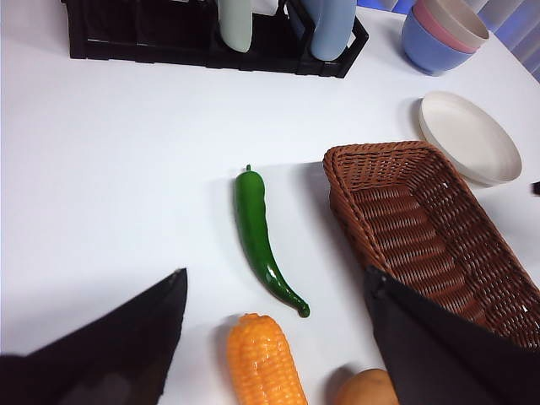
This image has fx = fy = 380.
- Along the approach direction, how far must the gripper still advance to reach the whole cucumber? Report lengths in mm. Roughly is fine. Format: JSON
- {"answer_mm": 227}
- Does the end effector need a leftward or rightward shift to align with the whole cucumber? Format: JSON
- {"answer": "left"}
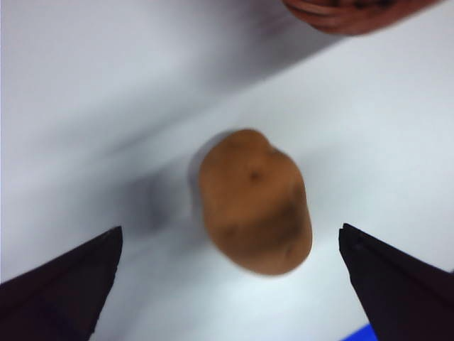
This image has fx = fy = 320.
- Along the approach direction, how far must the gripper still advance to reach the potato? Report lengths in mm. Roughly is fine. Format: JSON
- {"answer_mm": 55}
- Does the end effector need a leftward or rightward shift to align with the potato? Format: JSON
- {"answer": "right"}
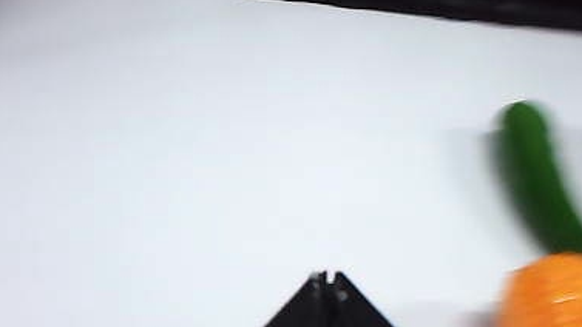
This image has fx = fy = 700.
- Along the approach direction, how far must the gripper still advance to reach the cucumber? Report lengths in mm. Roughly is fine. Format: JSON
- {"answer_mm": 210}
- Does the end effector need a leftward or rightward shift to align with the cucumber? Format: JSON
- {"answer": "right"}
